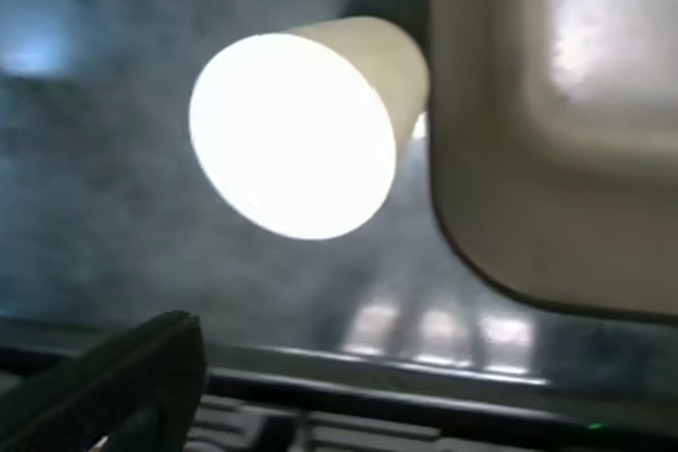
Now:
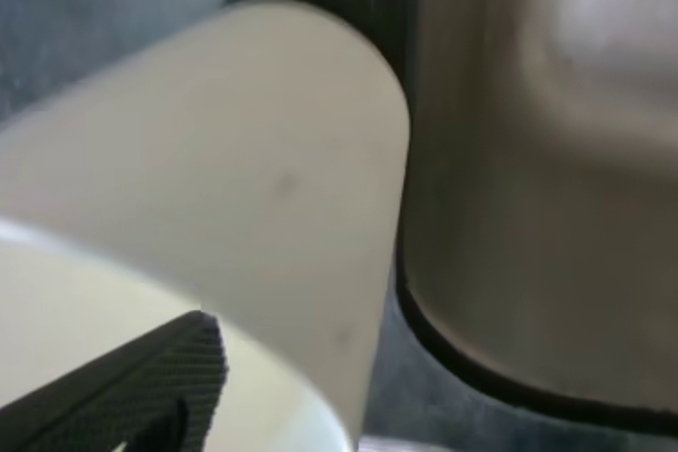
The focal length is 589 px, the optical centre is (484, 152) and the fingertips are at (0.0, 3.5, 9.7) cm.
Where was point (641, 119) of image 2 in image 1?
[627, 137]
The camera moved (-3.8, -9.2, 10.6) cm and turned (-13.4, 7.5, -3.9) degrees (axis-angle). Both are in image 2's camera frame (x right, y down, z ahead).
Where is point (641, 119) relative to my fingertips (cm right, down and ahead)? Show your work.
Match in image 1: (627, 137)
Lens distortion: small
With the camera's turn undone = (627, 137) rotated by (13.4, -7.5, 3.9) degrees = (556, 5)
Shift in y = 5 − 119 = -114 px
Pixels from centre = 5 − 152 = -147 px
Depth = (focal length × move down − pixels from centre × move ahead) ÷ shift = (589 × (-9.2) − (-147) × 10.6) ÷ (-114) = (-5418.8 − (-1558.2)) ÷ (-114) = -3860.6 ÷ (-114) = 33.9 cm
Right of the camera = (x − centre x) × depth ÷ focal length = (641 − 484) × 33.9 ÷ 589 = 9.0 cm
Down from the camera = (y − centre y) × depth ÷ focal length = (119 − 152) × 33.9 ÷ 589 = -1.9 cm
From the fingertips = (right, down, depth) − fingertips = (9.0, -1.9, 33.9) − (0.0, 3.5, 9.7) = (9.0, -5.4, 24.2) cm
Between the fingers? no
